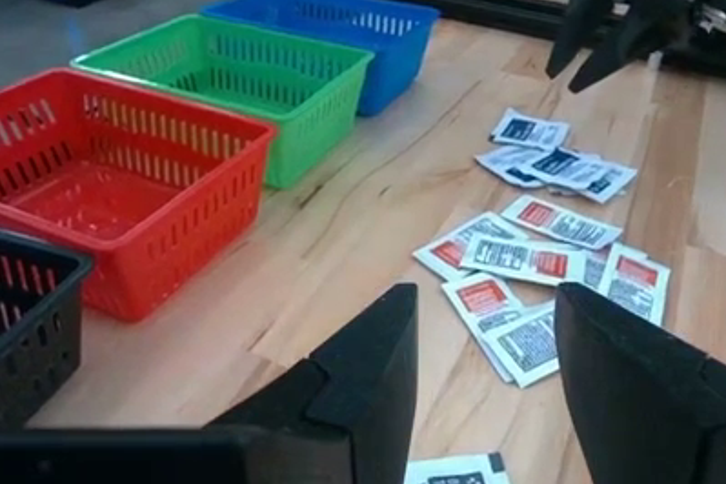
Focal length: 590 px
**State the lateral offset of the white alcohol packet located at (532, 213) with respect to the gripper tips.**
Right by 4.5 centimeters.

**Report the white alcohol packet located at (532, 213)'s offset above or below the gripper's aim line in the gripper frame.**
Down by 6.6 centimeters.

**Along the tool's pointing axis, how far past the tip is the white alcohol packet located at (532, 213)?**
23.2 centimeters.

